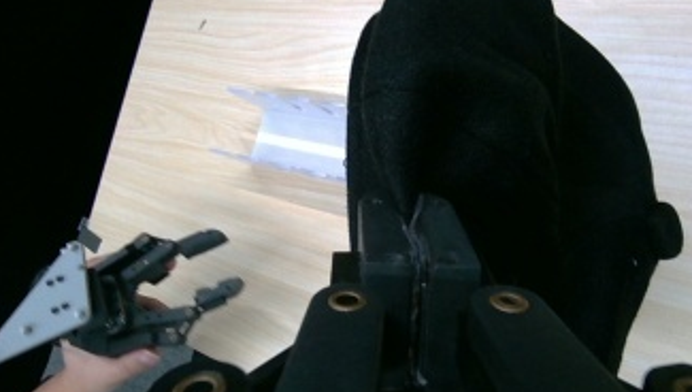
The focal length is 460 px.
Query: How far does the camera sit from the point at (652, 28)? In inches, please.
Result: 14.2 in, roughly.
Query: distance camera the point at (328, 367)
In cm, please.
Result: Roughly 5.9 cm from the viewpoint.
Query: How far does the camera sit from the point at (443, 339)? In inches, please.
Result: It's about 3.3 in away.
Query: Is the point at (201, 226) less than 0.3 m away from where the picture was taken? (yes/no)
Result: No
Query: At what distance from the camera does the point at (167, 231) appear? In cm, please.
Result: The camera is 57.5 cm from the point at (167, 231).
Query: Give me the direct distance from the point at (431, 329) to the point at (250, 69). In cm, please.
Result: Close to 51.3 cm.
